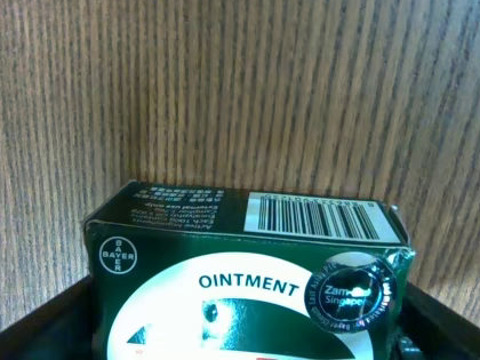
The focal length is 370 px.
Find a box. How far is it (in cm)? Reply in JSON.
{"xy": [241, 273], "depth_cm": 7.1}
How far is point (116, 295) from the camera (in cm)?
7.4
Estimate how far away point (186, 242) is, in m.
0.07
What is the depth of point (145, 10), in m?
0.09
